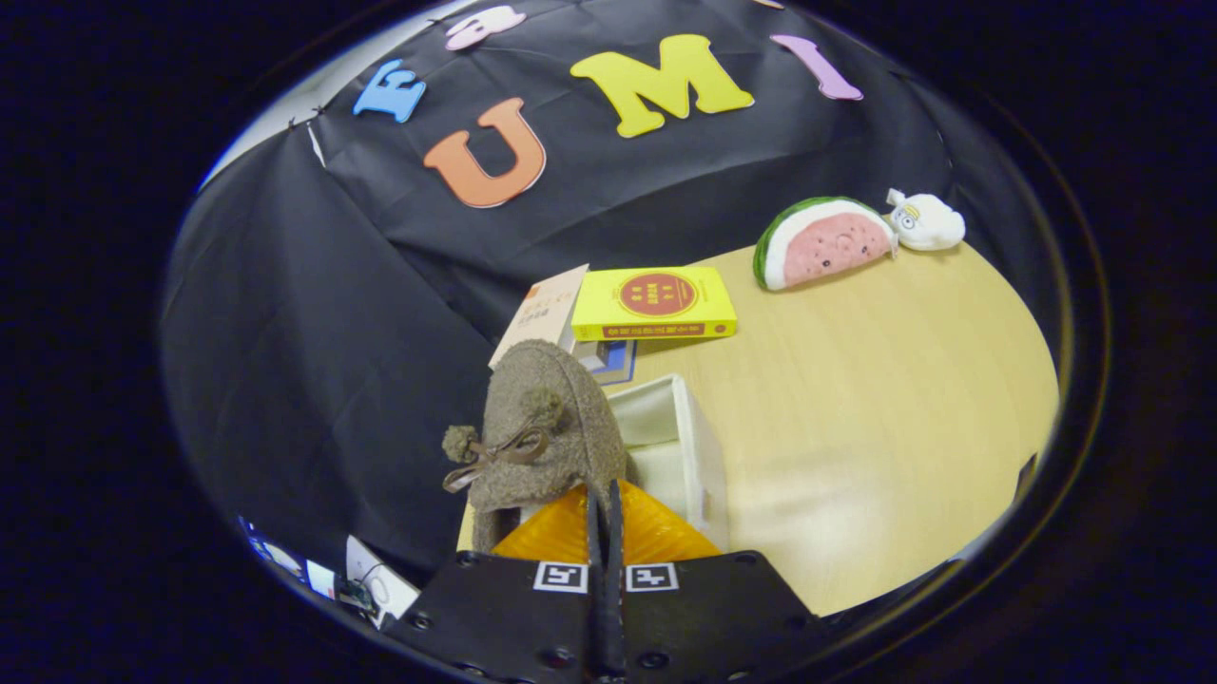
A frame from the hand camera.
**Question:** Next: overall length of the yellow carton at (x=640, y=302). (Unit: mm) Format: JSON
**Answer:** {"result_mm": 259}

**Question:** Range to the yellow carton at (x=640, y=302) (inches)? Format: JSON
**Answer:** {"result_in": 19.5}

